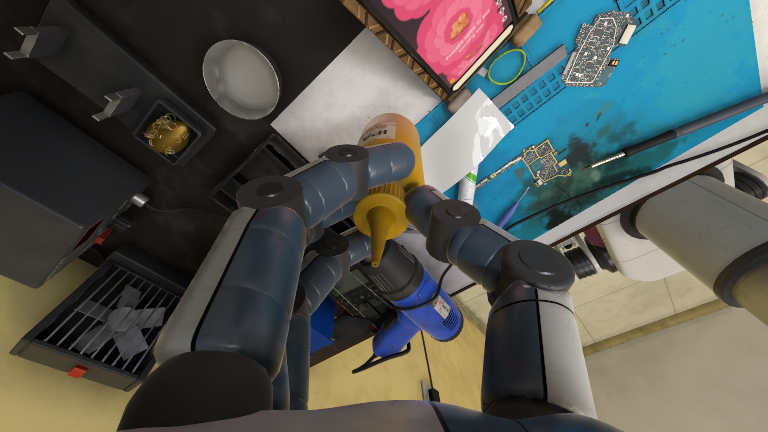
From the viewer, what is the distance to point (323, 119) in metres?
0.307

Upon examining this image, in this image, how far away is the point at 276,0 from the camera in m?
0.248

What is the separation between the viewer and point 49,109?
0.946ft

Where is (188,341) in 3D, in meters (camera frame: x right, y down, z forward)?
(-0.029, 0.019, 0.042)

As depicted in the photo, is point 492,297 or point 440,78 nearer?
point 492,297

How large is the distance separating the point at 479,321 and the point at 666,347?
1.140 meters

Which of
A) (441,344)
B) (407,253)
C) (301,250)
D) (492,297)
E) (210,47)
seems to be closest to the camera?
(301,250)

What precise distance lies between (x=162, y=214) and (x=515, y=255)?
440mm

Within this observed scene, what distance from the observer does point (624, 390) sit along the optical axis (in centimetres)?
172.9

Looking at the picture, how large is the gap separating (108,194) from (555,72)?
472 millimetres

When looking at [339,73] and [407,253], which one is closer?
[339,73]

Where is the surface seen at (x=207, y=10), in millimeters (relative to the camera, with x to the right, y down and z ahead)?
(-157, -183, 251)

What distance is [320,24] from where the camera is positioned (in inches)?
10.17

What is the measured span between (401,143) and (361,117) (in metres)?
0.212

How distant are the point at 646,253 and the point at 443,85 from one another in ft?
2.606

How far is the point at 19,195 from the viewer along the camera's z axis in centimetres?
23.6

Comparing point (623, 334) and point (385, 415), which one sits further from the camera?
point (623, 334)

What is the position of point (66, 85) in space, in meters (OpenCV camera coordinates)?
(-0.320, -0.131, 0.283)

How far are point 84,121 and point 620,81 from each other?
0.567m

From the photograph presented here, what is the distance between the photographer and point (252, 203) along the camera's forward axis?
7.1 centimetres

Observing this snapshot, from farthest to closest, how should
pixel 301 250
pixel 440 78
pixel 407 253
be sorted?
pixel 407 253 → pixel 440 78 → pixel 301 250

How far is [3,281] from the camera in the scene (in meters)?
0.347

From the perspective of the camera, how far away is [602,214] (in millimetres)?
389
